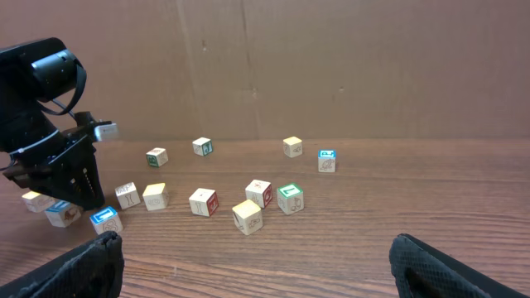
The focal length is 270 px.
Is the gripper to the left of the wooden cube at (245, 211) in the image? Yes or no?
No
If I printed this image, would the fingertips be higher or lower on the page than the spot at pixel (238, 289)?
Higher
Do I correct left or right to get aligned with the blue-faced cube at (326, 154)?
Right
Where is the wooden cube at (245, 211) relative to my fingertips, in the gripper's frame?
Left by 2.4 cm, down by 15.7 cm and forward by 22.1 cm
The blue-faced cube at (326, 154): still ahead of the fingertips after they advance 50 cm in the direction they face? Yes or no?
No
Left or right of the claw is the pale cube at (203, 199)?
Left
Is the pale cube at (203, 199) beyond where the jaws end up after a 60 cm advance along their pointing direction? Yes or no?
No
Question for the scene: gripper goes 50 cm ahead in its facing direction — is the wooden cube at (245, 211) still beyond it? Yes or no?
No
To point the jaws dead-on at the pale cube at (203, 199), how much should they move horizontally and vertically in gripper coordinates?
Left by 9.0 cm and down by 16.4 cm
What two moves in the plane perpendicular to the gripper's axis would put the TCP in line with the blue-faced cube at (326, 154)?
Right by 11.2 cm and down by 13.8 cm
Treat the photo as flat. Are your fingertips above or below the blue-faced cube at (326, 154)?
Below
